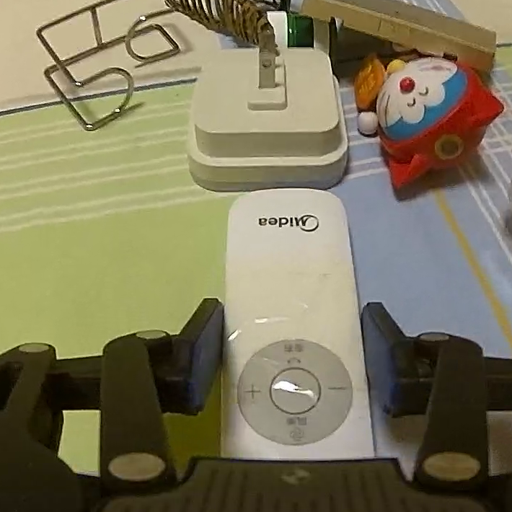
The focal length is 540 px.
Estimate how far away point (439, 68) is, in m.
0.20
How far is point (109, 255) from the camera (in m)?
0.19
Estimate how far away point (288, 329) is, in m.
0.15
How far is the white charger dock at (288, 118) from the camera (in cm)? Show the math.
True size ≈ 5.8 cm
Endpoints: (190, 120), (343, 117)
Apparent size = sqrt((343 - 190)^2 + (120 - 117)^2) = 153 px
Depth = focal length * true size / apparent size = 540 * 5.8 / 153 = 20.5 cm
